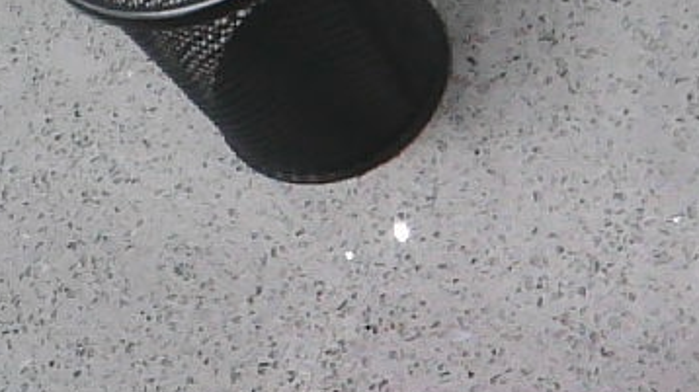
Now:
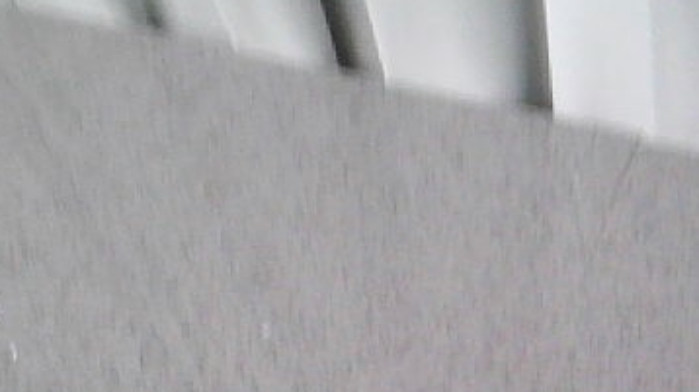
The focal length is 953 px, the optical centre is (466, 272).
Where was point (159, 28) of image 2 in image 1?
out of view
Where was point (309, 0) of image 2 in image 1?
out of view
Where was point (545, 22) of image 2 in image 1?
out of view
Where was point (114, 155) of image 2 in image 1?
out of view
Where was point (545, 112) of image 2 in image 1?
out of view
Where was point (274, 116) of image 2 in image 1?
out of view
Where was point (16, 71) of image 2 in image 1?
out of view
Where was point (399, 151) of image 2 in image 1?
out of view
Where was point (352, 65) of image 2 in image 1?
out of view
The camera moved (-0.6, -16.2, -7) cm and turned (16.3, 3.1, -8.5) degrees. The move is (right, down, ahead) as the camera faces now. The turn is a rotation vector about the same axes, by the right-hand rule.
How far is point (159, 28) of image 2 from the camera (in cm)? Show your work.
Same point in image 1: out of view, so can't triangulate
Depth by eye ~ 70.3 cm
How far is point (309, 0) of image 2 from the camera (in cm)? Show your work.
Same point in image 1: out of view, so can't triangulate
Depth by eye ~ 62.5 cm
